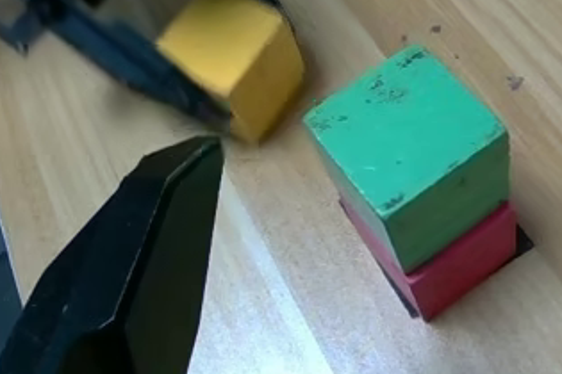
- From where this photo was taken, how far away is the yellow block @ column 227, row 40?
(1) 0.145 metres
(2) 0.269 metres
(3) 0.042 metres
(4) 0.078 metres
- 2
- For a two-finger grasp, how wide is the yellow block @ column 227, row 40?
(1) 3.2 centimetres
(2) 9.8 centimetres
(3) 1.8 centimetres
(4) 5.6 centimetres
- 4
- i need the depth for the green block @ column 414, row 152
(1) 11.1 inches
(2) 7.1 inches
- 2
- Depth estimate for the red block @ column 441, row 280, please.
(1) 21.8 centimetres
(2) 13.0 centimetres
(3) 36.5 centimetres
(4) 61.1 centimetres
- 1
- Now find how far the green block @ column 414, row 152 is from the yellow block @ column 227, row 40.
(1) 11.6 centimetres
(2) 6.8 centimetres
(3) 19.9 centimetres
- 1
